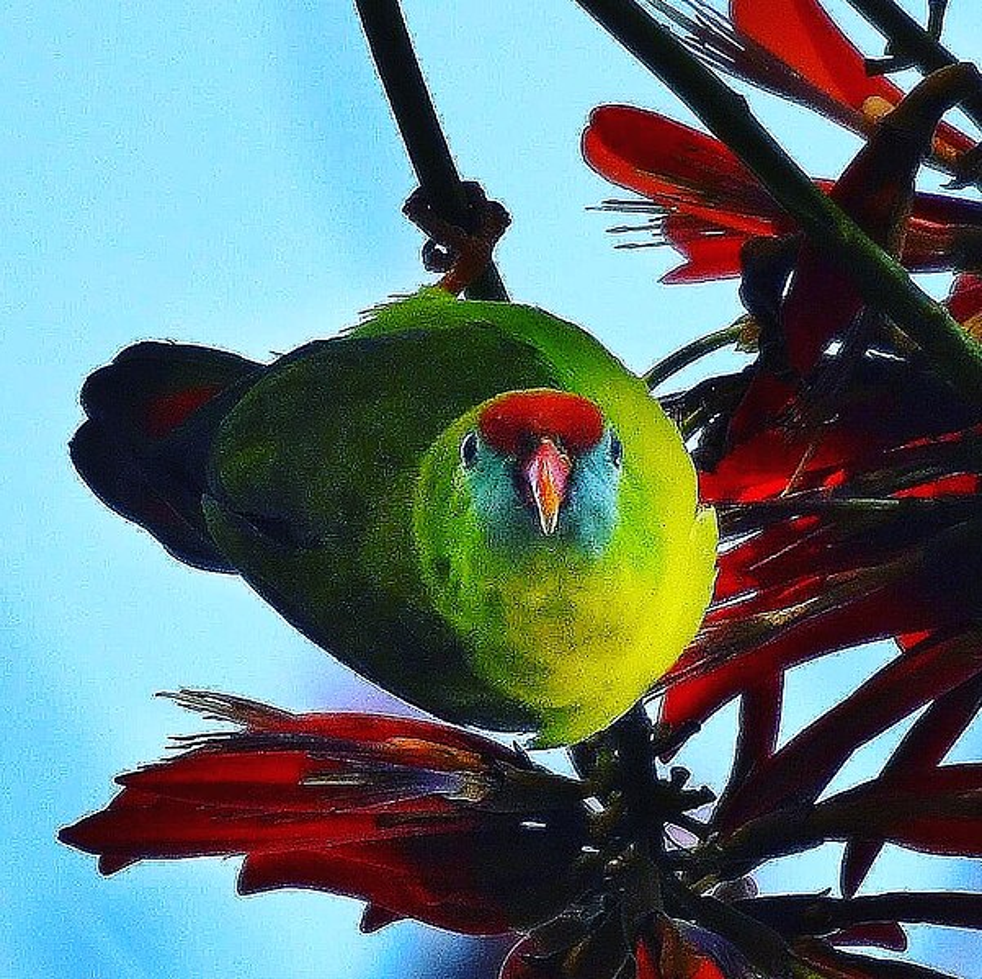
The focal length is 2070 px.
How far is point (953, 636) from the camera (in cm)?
28.8
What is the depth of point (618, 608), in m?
0.266
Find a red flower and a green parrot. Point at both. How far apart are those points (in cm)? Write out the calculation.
Red flower: pixel (355, 816), depth ≈ 27.9 cm
Green parrot: pixel (430, 504), depth ≈ 28.2 cm
Difference in the image plane ≈ 4.3 cm
Depth difference = 28.2 - 27.9 = 0.3 cm
Straight-line distance = √(difference in the image plane² + depth difference²) = √(4.3² + 0.3²) = 4.3 cm
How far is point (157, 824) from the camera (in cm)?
28.4
